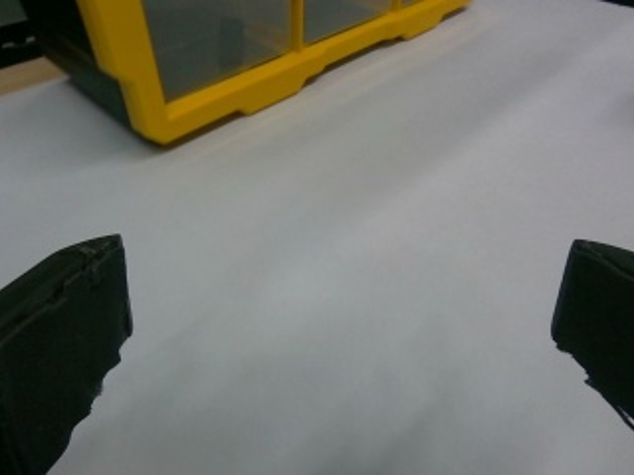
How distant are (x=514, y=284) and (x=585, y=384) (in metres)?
0.05

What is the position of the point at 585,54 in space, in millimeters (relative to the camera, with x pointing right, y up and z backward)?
(240, 164, -392)

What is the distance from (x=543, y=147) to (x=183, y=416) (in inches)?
10.64

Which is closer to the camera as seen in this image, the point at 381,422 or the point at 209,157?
the point at 381,422

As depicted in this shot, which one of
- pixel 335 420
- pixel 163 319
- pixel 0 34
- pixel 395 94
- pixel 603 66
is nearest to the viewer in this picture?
pixel 335 420

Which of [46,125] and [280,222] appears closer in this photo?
[280,222]

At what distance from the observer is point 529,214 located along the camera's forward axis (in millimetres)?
243

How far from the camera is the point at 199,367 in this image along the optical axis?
17.0 centimetres

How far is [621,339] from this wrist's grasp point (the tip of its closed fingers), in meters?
0.06

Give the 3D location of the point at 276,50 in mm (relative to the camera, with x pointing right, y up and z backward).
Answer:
(-29, 133, -303)

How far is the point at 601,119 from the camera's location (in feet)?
1.04

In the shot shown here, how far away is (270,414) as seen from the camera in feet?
0.52

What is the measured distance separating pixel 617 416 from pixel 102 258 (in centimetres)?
19.0

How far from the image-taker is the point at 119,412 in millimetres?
156

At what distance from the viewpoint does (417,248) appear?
221 mm

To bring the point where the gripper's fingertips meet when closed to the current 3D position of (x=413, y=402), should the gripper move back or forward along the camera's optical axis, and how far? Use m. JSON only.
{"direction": "forward", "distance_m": 0.052}

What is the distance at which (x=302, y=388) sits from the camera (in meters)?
0.17

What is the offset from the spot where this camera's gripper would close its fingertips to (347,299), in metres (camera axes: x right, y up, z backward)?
(0.008, -0.021, -0.083)

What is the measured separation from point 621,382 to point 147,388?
5.90 inches

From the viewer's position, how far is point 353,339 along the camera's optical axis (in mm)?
183

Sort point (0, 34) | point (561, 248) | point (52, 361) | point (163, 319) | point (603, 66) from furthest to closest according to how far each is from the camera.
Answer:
point (0, 34) > point (603, 66) > point (561, 248) > point (163, 319) > point (52, 361)

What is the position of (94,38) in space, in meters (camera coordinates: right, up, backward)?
(-0.111, 0.099, -0.208)

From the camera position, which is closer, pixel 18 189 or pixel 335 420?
pixel 335 420

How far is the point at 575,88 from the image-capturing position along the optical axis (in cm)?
34.8

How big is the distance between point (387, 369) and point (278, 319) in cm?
5.0

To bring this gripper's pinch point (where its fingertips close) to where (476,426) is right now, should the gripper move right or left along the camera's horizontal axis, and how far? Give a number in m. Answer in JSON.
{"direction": "right", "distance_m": 0.054}

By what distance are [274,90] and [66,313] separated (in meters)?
0.26
